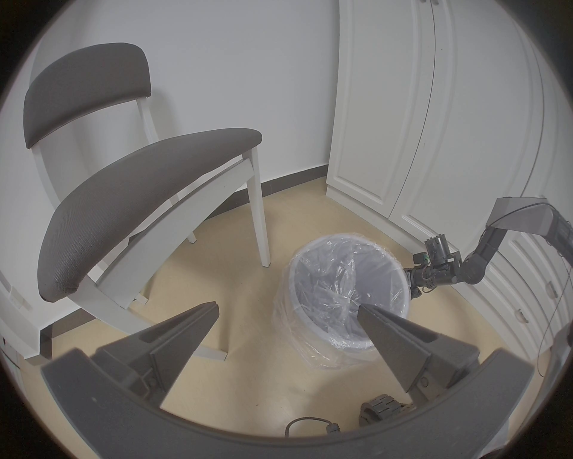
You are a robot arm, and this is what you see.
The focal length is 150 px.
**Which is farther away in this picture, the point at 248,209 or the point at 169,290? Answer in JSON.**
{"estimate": "point at 248,209"}

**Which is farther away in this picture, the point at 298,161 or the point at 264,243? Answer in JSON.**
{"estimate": "point at 298,161"}

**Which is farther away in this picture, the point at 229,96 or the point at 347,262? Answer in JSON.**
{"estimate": "point at 229,96"}

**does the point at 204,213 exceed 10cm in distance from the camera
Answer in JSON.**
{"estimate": true}

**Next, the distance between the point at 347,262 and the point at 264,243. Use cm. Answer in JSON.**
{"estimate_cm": 24.8}

